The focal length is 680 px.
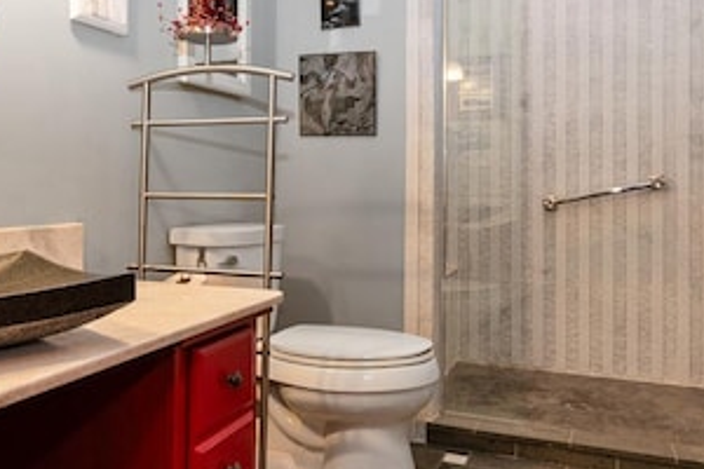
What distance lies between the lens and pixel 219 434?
1.35 meters

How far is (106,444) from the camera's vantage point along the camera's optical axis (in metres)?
1.25

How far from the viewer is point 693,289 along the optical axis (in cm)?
310

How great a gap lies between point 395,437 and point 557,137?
176cm

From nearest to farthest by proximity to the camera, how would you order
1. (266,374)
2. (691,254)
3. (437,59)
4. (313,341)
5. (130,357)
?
1. (130,357)
2. (266,374)
3. (313,341)
4. (437,59)
5. (691,254)

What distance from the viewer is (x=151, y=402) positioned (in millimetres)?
1211

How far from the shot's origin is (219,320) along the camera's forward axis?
1.27 meters

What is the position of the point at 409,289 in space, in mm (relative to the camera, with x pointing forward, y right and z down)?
(2528, 198, 185)

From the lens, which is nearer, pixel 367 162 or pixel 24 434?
pixel 24 434

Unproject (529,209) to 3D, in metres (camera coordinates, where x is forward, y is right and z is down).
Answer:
(3.27, 0.82, -0.13)

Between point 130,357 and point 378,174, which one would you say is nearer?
point 130,357

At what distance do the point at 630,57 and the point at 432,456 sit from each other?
191 centimetres

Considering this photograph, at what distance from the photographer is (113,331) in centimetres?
114

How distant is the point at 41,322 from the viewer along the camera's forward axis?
0.94m

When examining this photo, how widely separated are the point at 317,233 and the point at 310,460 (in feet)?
2.72

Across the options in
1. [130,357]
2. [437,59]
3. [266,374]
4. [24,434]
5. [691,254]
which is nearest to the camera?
[130,357]

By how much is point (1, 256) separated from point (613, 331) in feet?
8.82

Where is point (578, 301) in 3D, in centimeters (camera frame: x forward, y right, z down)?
(325, 102, 28)

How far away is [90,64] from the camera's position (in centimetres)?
166

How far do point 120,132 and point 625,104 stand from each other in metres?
2.28

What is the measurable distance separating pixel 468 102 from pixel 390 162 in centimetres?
76

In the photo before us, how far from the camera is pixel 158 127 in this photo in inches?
76.9

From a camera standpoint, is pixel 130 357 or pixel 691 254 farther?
pixel 691 254
